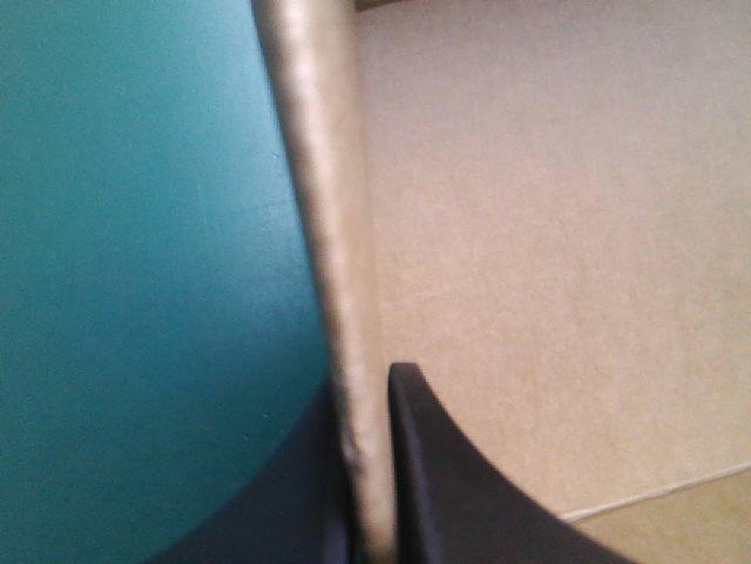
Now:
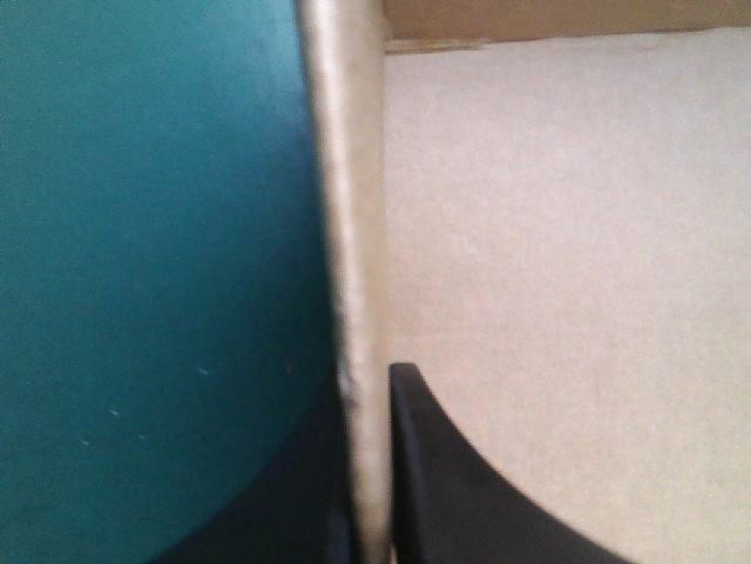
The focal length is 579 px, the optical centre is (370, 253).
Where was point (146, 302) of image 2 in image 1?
[290, 341]
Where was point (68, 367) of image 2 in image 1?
[244, 384]
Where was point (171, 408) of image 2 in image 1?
[304, 407]
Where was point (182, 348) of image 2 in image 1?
[310, 368]
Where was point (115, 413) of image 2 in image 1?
[271, 412]
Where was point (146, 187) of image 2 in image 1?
[291, 275]
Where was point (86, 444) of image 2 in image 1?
[252, 435]
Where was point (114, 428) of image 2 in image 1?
[270, 423]
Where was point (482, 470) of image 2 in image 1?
on the gripper
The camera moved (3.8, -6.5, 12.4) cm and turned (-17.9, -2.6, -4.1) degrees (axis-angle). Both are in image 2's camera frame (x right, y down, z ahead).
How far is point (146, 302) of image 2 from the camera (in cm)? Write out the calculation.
Match in image 1: (290, 341)
Lens distortion: small
Without the rotation = (290, 341) rotated by (17.9, 2.6, 4.1) degrees = (317, 154)
Parallax in x = 317 - 146 = 171 px
Pixels from centre = 317 - 370 = -53 px
Depth = (focal length · move right - pixels from centre · move ahead) / parallax = (579 · 3.8 - (-53) · 12.4) / 171 = (2200.2 - (-657.2)) / 171 = 2857.4 / 171 = 16.7 cm
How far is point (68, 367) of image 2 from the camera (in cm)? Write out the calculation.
Match in image 1: (244, 384)
Lens distortion: small
Without the rotation = (244, 384) rotated by (17.9, 2.6, 4.1) degrees = (271, 192)
Parallax in x = 271 - 68 = 203 px
Pixels from centre = 271 - 370 = -99 px
Depth = (focal length · move right - pixels from centre · move ahead) / parallax = (579 · 3.8 - (-99) · 12.4) / 203 = (2200.2 - (-1227.6)) / 203 = 3427.8 / 203 = 16.9 cm
